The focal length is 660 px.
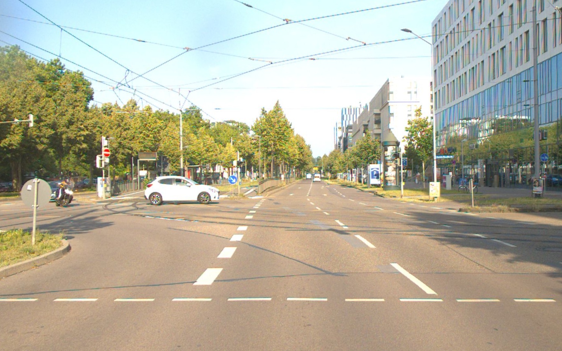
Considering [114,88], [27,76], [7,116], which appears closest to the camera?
[114,88]

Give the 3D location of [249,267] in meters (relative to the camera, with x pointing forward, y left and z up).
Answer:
(10.82, 0.50, -1.43)

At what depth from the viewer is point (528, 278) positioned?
9.48 metres

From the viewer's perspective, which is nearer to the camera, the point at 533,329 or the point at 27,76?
the point at 533,329

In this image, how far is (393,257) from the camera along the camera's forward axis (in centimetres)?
1179

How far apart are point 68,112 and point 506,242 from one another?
6866 cm

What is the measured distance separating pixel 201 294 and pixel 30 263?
374 cm

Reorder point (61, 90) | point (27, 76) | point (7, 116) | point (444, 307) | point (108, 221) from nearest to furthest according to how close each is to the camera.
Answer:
point (444, 307) < point (108, 221) < point (7, 116) < point (27, 76) < point (61, 90)

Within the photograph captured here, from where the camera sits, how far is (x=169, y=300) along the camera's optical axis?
8180 mm

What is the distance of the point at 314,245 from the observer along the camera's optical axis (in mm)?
13695

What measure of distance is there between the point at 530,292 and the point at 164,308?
15.1 ft

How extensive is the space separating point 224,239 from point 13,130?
48.2 metres

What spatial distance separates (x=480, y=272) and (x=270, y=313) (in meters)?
4.19

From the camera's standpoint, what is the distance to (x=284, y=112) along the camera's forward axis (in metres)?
76.1

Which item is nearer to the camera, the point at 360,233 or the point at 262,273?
the point at 262,273

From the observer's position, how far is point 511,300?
25.6 feet

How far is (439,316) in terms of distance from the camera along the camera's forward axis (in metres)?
7.01

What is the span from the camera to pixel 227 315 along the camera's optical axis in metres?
7.25

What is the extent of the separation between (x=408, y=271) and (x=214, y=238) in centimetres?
676

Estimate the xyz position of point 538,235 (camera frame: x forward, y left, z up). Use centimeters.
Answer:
(1590, -635, -141)

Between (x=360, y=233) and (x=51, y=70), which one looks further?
(x=51, y=70)

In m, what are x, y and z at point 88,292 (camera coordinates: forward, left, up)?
(8.74, 2.49, -1.45)

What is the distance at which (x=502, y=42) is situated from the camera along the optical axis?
67.7 m
